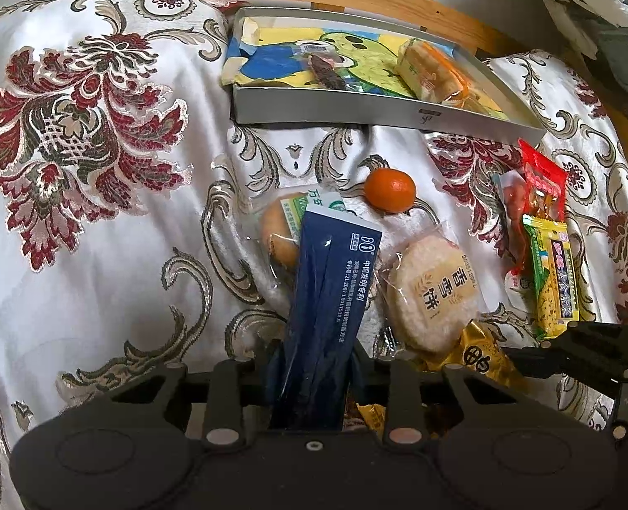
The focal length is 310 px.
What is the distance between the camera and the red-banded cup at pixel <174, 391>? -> I can't find the red-banded cup in this picture.
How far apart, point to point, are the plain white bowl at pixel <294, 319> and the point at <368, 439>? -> I can't tell, because I don't see any plain white bowl.
